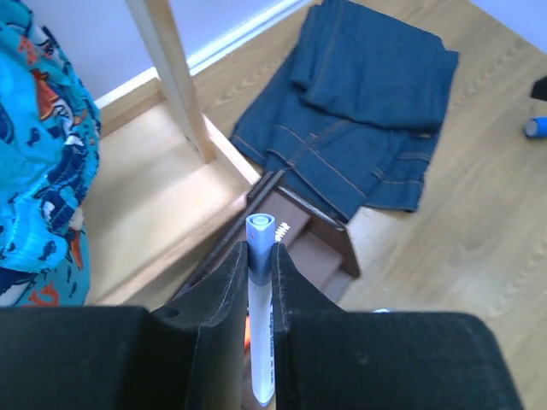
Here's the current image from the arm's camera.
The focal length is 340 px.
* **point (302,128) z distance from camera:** 44 cm
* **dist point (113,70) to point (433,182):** 46 cm
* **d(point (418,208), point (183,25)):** 41 cm
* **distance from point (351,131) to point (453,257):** 21 cm
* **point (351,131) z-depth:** 46 cm
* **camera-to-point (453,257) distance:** 42 cm
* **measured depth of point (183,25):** 47 cm
